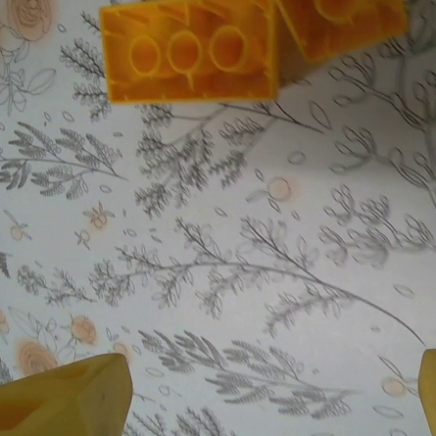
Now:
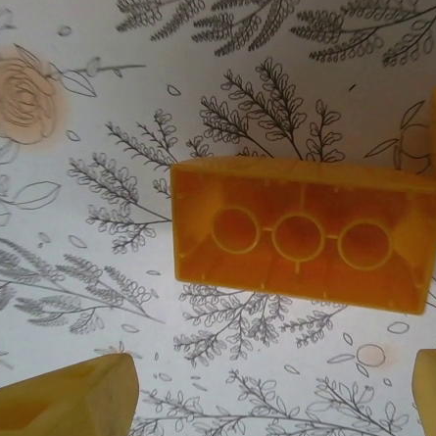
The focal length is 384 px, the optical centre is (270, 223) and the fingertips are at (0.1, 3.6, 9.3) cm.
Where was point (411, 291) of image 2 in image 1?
[264, 81]
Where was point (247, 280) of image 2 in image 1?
[154, 94]
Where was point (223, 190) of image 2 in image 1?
[135, 25]
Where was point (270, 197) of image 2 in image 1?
[164, 23]
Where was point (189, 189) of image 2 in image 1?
[112, 27]
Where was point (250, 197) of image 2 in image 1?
[152, 27]
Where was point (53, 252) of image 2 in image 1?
[53, 128]
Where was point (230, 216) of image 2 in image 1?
[141, 45]
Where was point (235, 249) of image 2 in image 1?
[146, 71]
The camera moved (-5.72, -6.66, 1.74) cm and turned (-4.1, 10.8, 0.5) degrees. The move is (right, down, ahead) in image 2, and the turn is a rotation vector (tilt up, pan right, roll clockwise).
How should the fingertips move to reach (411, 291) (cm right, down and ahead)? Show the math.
In image 1: (264, 81)
Lens distortion: small
With the camera's turn undone = (264, 81) rotated by (4.1, -10.8, -0.5) degrees = (188, 46)
Disparity in y = 46 − 291 = -245 px
Pixels from centre = 46 − 223 = -177 px
Depth = (focal length × move down − pixels from centre × move ahead) / disparity = (384 × (-6.66) − (-177) × 1.74) / (-245) = (-2557.44 − (-307.98)) / (-245) = -2249.46 / (-245) = 9.2 cm
Right of the camera = (x − centre x) × depth / focal length = (411 − 270) × 9.2 / 384 = 3.4 cm
Down from the camera = (y − centre y) × depth / focal length = (291 − 223) × 9.2 / 384 = 1.6 cm
From the fingertips = (right, down, depth) − fingertips = (3.4, 1.6, 9.2) − (0.1, 3.6, 9.3) = (3.3, -2.0, -0.1) cm
If I closed now, would that point be between the fingertips? maybe
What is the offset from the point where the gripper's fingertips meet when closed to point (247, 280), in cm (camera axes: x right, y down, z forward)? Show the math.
In image 1: (154, 94)
Lens distortion: small
With the camera's turn undone = (154, 94) rotated by (4.1, -10.8, -0.5) degrees = (63, 52)
Disparity in y = 52 − 280 = -228 px
Pixels from centre = 52 − 223 = -171 px
Depth = (focal length × move down − pixels from centre × move ahead) / disparity = (384 × (-6.66) − (-171) × 1.74) / (-228) = (-2557.44 − (-297.54)) / (-228) = -2259.9 / (-228) = 9.9 cm
Right of the camera = (x − centre x) × depth / focal length = (247 − 270) × 9.9 / 384 = -0.6 cm
Down from the camera = (y − centre y) × depth / focal length = (280 − 223) × 9.9 / 384 = 1.5 cm
From the fingertips = (right, down, depth) − fingertips = (-0.6, 1.5, 9.9) − (0.1, 3.6, 9.3) = (-0.7, -2.1, 0.6) cm
If I closed now, would that point be between the fingertips? maybe
